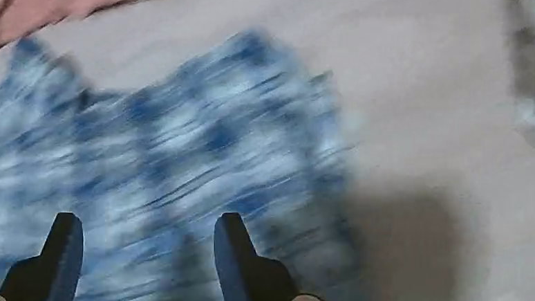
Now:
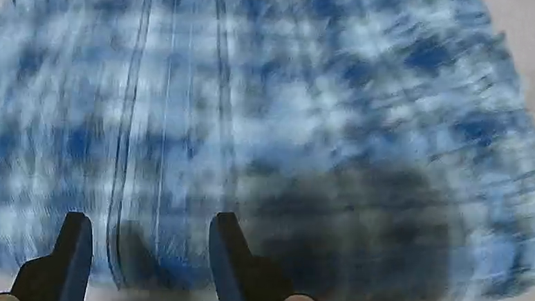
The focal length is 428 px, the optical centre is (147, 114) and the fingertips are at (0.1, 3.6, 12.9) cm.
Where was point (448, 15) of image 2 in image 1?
[243, 88]
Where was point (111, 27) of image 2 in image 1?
out of view
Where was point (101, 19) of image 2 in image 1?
out of view
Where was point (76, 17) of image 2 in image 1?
out of view
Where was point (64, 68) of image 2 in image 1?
out of view
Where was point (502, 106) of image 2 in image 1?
[276, 174]
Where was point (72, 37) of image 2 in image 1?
out of view
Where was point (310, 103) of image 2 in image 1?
[120, 209]
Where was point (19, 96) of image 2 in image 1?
out of view
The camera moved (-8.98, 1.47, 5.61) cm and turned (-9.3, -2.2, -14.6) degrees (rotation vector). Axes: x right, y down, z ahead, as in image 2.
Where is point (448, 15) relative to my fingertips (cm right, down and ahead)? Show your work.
Match in image 1: (243, 88)
Lens distortion: too large to triangulate
Depth ≈ 18.6 cm
Right of the camera ≈ 16.5 cm
Down from the camera ≈ -5.4 cm
Offset = (right, down, depth) - fingertips = (16.5, -5.4, 18.6) - (0.1, 3.6, 12.9) = (16.4, -9.0, 5.7) cm
Would closing now pinch that exact spot? no
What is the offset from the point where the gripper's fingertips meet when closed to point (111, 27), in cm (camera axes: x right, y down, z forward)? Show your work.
Match in image 1: out of view, so can't triangulate
Depth ≈ 23.5 cm
Right of the camera = (x - centre x) * depth / focal length = (111 - 147) * 23.5 / 428 = -2.0 cm
Down from the camera = (y - centre y) * depth / focal length = (27 - 114) * 23.5 / 428 = -4.8 cm
Offset = (right, down, depth) - fingertips = (-2.0, -4.8, 23.5) - (0.1, 3.6, 12.9) = (-2.1, -8.4, 10.6) cm
Would closing now pinch that exact spot? no
